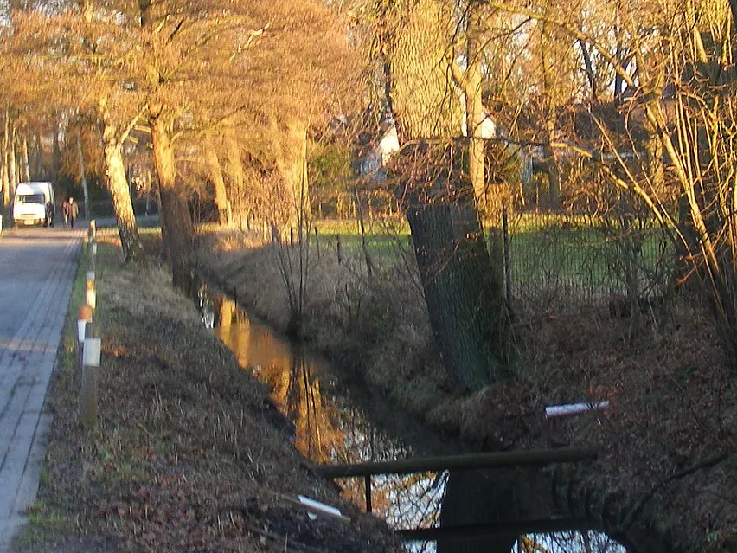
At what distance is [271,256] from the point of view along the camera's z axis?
31418 mm

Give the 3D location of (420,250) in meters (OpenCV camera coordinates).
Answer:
(0.55, -0.27, 15.87)

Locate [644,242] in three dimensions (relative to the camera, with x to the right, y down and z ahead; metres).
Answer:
(2.66, -0.32, 14.50)

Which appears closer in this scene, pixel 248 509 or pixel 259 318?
pixel 248 509

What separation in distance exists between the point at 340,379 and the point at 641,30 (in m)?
9.79

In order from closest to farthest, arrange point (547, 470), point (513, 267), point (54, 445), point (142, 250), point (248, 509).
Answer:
point (248, 509) < point (54, 445) < point (547, 470) < point (513, 267) < point (142, 250)

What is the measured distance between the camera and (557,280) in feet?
53.7

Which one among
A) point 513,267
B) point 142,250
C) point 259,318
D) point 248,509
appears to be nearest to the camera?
point 248,509

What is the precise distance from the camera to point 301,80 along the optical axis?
96.7 feet

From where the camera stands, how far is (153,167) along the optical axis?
1386 inches

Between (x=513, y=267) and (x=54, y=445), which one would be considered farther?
(x=513, y=267)

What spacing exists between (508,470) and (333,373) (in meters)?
7.69

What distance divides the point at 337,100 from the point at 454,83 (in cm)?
398

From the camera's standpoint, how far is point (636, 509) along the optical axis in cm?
1211

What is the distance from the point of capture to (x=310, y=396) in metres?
19.9

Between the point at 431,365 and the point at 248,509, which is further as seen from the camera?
the point at 431,365

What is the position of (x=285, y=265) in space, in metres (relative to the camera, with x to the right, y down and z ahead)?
(-1.45, -0.20, 26.61)

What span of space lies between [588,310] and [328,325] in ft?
29.0

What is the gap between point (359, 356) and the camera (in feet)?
70.6

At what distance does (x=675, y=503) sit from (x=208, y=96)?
21.1 metres

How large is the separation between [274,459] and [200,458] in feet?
4.56

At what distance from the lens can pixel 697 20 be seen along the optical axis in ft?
40.7

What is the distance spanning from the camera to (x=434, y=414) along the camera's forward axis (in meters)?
16.7
